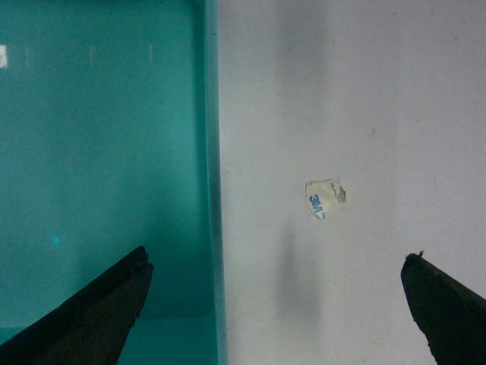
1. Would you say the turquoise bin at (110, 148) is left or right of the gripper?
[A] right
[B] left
B
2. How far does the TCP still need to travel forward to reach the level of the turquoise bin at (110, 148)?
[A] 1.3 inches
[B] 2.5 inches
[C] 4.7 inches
C
